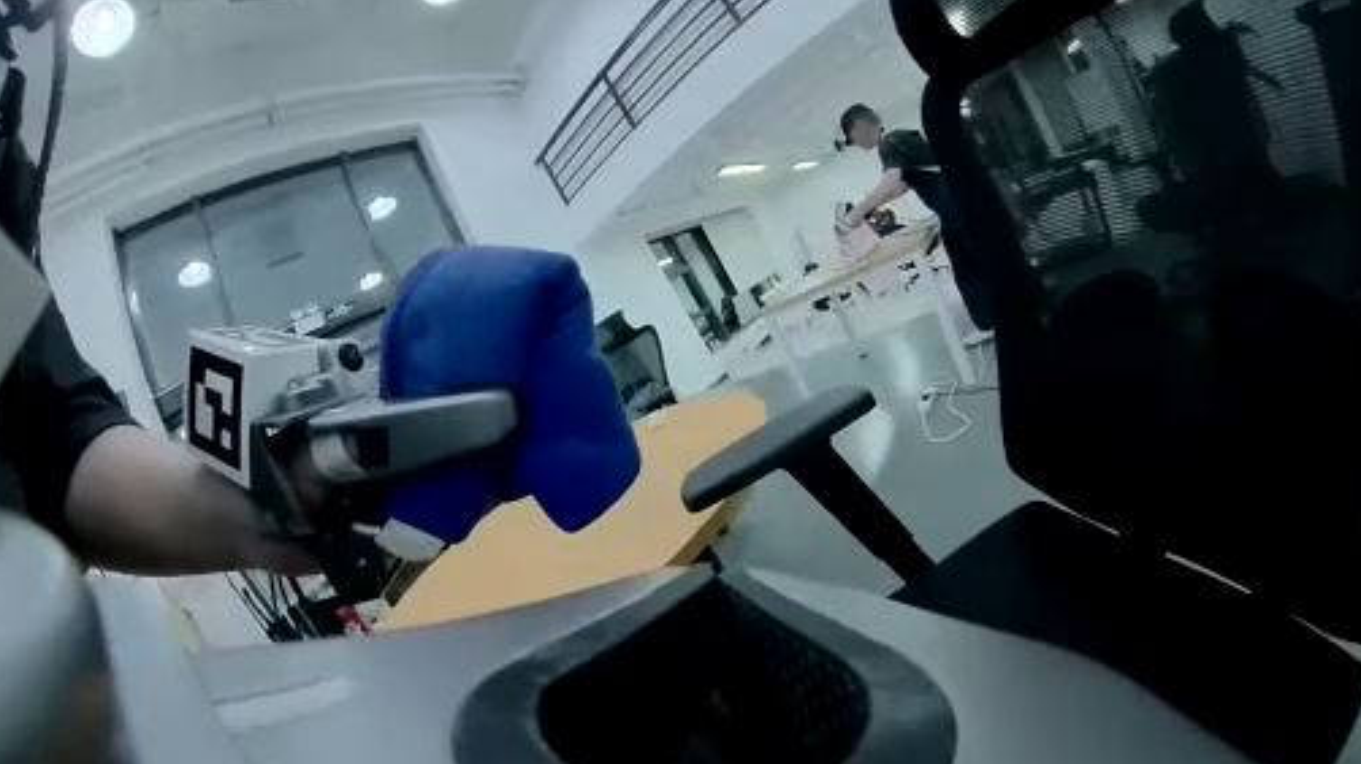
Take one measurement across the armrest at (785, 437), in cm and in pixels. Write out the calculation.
Real size: about 23.8 cm
Endpoints: (681, 494), (870, 393)
Size in pixels = sqrt((870 - 681)^2 + (494 - 393)^2) = 214 px
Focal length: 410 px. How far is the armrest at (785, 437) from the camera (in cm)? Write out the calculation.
Distance from the camera = focal length * real size / size in pixels = 410 * 23.8 / 214 = 45.6 cm
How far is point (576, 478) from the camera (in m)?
0.191
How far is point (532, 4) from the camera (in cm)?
356.0
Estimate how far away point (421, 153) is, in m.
4.002
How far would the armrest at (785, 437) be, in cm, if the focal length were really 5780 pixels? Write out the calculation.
Distance from the camera = focal length * real size / size in pixels = 5780 * 23.8 / 214 = 642.8 cm
